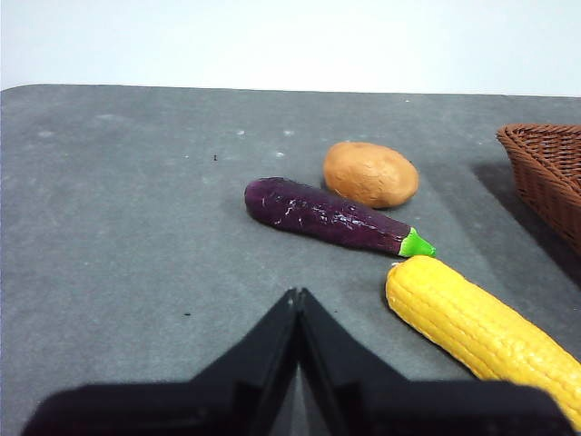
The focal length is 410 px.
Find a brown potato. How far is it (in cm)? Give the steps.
Location: (372, 174)
Edge pixels: (325, 157), (415, 190)
Apparent size = √((415 − 325)² + (190 − 157)²) = 96 px
True size ≈ 9.1 cm
Depth = focal length × true size / apparent size = 410 × 9.1 / 96 = 38.9 cm
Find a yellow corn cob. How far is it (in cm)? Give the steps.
Location: (501, 345)
Edge pixels: (471, 369), (513, 310)
Apparent size = √((513 − 471)² + (369 − 310)²) = 72 px
True size ≈ 4.3 cm
Depth = focal length × true size / apparent size = 410 × 4.3 / 72 = 24.5 cm
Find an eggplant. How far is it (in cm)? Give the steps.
Location: (287, 204)
Edge pixels: (244, 192), (434, 249)
Apparent size = √((434 − 244)² + (249 − 192)²) = 198 px
True size ≈ 16.9 cm
Depth = focal length × true size / apparent size = 410 × 16.9 / 198 = 35.0 cm
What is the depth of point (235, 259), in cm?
32.7
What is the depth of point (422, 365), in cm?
25.2
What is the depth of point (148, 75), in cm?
68.5
